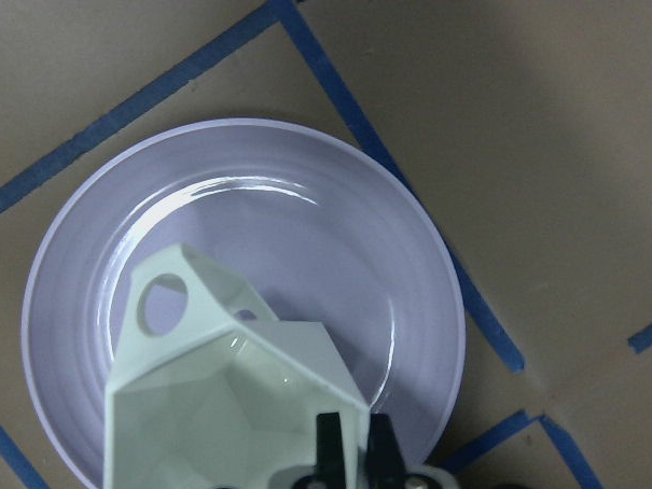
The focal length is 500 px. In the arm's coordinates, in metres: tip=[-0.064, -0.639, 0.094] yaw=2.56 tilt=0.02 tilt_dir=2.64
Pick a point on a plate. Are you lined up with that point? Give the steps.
Plate: at (281, 201)
Going straight down, the gripper lands at: (341, 358)
Error right in the image ≈ -0.029 m
Error up in the image ≈ 0.078 m
Image right, in the arm's axes = (cos(yaw), sin(yaw)) = (cos(2.56), sin(2.56)) = (-0.836, 0.549)
Image up, in the arm's axes = (-sin(yaw), cos(yaw)) = (-0.549, -0.836)
Move = error right · image right + error up · image up = -0.029 · (-0.836, 0.549) + 0.078 · (-0.549, -0.836) = (-0.019, -0.081) m
Target = tip + move = (-0.064, -0.639) + (-0.019, -0.081) = (-0.083, -0.720) m
Distance to move = √((-0.019)² + (-0.081)²) = 0.083 m
Lined up (within 0.02 m)? 0.083 ≥ 0.02, so no
